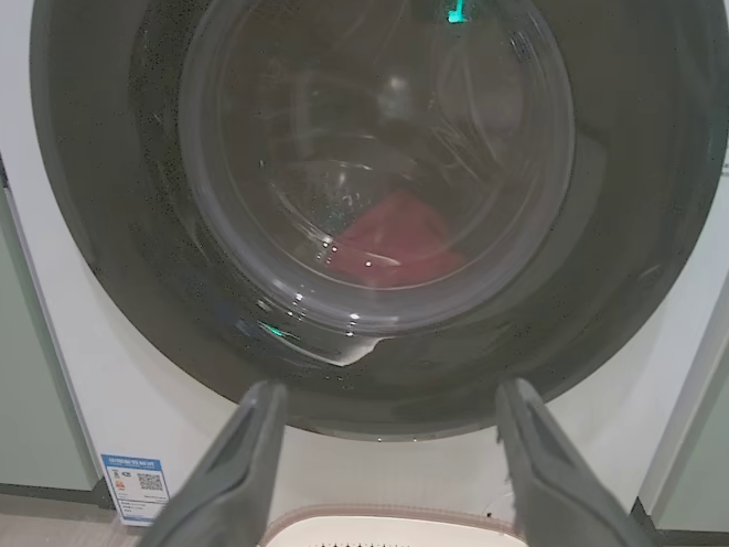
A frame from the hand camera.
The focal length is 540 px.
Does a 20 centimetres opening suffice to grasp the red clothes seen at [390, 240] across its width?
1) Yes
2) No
1)

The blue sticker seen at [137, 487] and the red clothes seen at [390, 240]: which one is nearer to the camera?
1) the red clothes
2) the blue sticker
1)

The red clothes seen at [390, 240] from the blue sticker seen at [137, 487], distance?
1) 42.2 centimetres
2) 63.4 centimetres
1)

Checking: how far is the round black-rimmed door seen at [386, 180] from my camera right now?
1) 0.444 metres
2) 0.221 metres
1)

